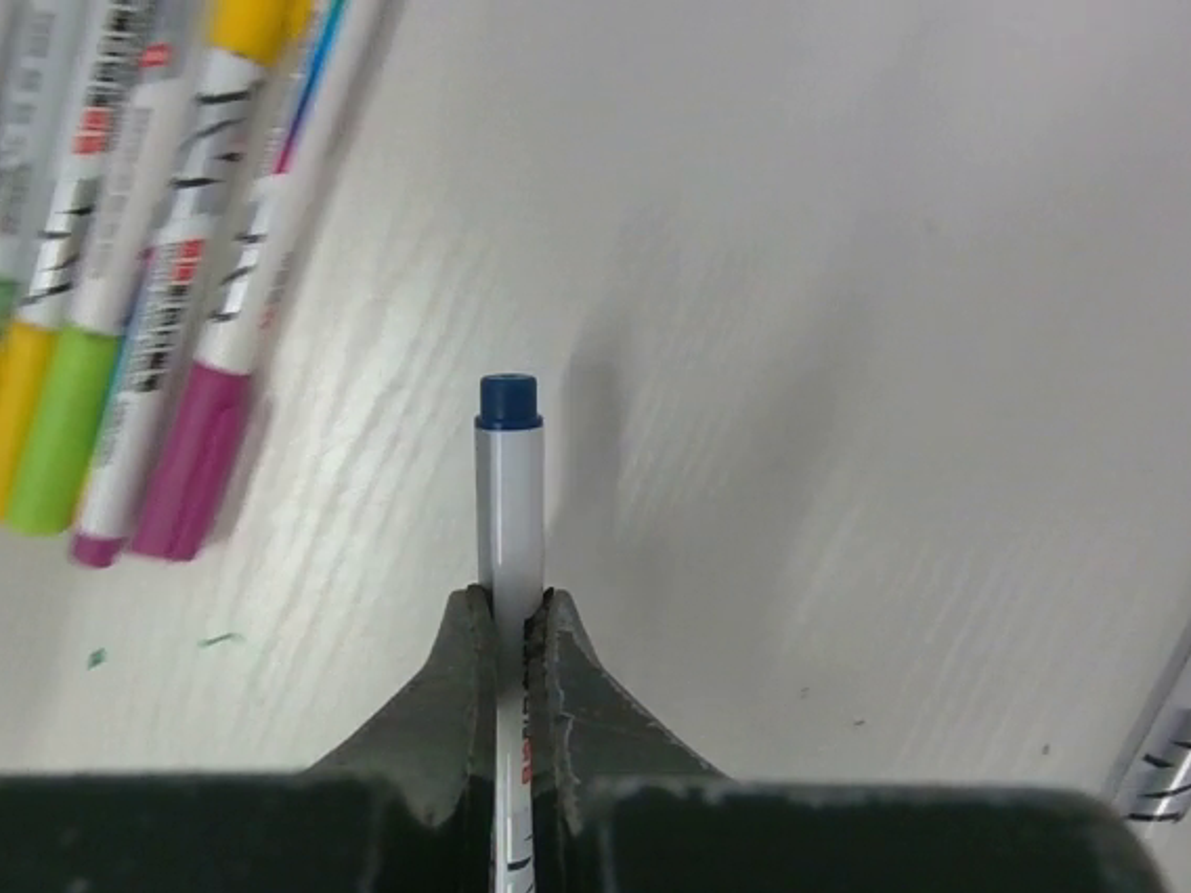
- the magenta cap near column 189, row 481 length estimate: 38mm
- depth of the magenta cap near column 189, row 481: 169mm
